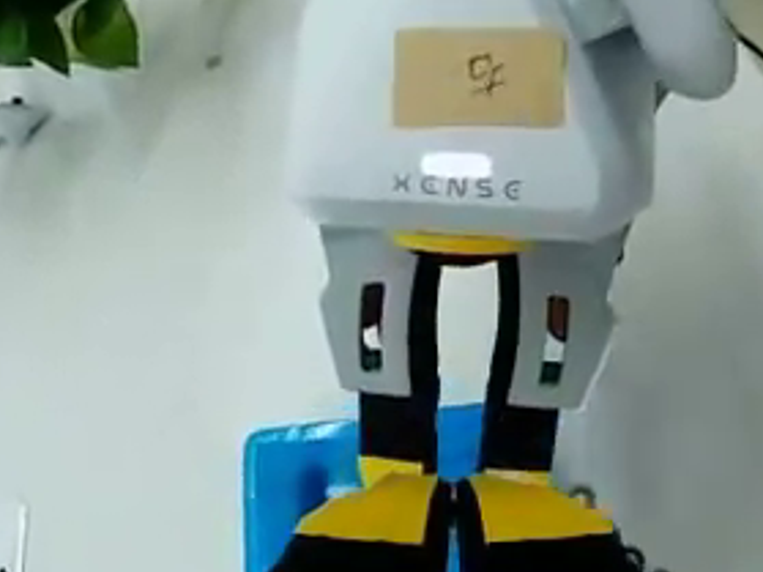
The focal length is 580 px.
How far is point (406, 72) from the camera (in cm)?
8.5
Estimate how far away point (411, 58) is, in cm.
8.5
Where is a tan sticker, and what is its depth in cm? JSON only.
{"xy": [458, 75], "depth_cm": 8.4}
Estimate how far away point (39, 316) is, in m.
0.37
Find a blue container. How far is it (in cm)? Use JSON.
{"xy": [302, 466], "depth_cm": 27.1}
